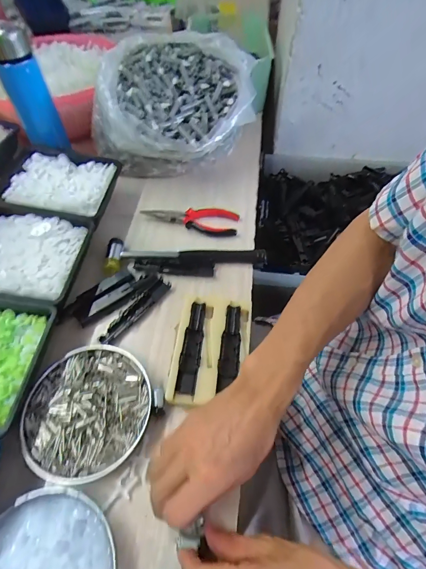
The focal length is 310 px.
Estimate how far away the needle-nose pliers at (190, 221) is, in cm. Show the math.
Opposite edges: (140, 211), (238, 221)
Physical size across the view ~ 16.1 cm
Apparent size = sqrt((238 - 140)**2 + (221 - 211)**2) = 99 px
Distance from the camera = focal length * physical size / apparent size = 310 * 16.1 / 99 = 50.4 cm
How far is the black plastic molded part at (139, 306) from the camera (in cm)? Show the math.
Opposite edges: (100, 343), (166, 281)
Physical size across the view ~ 12.2 cm
Apparent size = sqrt((166 - 100)**2 + (343 - 281)**2) = 91 px
Distance from the camera = focal length * physical size / apparent size = 310 * 12.2 / 91 = 41.6 cm
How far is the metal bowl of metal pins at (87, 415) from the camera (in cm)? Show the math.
Opposite edges: (87, 346), (87, 483)
Physical size across the view ~ 15.1 cm
Apparent size = 483 - 346 = 137 px
Distance from the camera = focal length * physical size / apparent size = 310 * 15.1 / 137 = 34.2 cm
